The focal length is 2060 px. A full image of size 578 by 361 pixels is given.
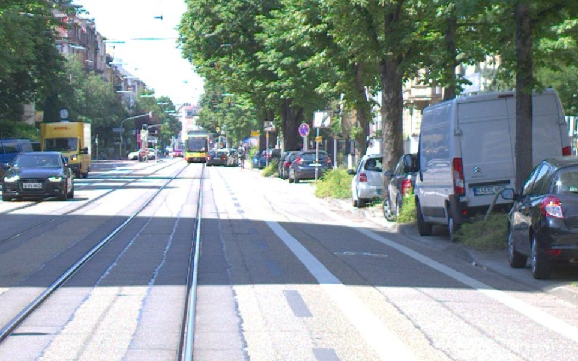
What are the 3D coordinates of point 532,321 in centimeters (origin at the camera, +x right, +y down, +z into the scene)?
(224, 129, 1898)

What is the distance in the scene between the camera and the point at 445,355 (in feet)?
50.4

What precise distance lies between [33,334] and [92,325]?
880 mm

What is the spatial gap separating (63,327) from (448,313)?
4138 mm

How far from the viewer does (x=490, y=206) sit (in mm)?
34070

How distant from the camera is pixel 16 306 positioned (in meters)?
18.8

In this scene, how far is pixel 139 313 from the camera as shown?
59.5ft

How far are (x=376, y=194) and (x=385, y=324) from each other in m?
37.5

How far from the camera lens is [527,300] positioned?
70.9 feet

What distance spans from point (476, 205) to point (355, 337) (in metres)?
17.9

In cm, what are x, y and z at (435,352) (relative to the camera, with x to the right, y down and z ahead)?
(110, 129, 1549)

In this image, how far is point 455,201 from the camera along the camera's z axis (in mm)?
36259

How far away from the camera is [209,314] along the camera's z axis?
1848 centimetres

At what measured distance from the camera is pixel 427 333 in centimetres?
1709

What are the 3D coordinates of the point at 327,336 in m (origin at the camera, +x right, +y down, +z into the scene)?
(0.30, 1.23, 16.26)

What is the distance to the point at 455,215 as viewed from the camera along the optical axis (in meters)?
36.4
